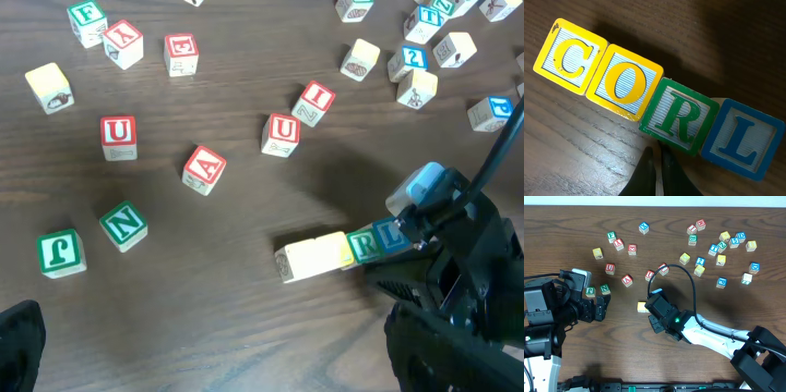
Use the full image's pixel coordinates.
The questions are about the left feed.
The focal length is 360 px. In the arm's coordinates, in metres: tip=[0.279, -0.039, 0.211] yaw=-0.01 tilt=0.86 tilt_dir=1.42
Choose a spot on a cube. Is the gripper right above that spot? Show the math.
Cube: at (203, 170)
Where the gripper would land: (167, 336)
Offset right in the picture ≈ 0.023 m
Offset up in the picture ≈ 0.137 m
Picture right, in the arm's axes = (cos(yaw), sin(yaw)) = (cos(-0.01), sin(-0.01)) = (1.000, -0.010)
Picture up, in the arm's axes = (-sin(yaw), cos(yaw)) = (0.010, 1.000)
Move = offset right · picture right + offset up · picture up = 0.023 · (1.000, -0.010) + 0.137 · (0.010, 1.000) = (0.024, 0.137) m
Target = tip + move = (0.279, -0.039) + (0.024, 0.137) = (0.303, 0.098) m
Length of the move = √(0.024² + 0.137²) = 0.139 m
Lined up (within 0.02 m)? 0.139 ≥ 0.02, so no
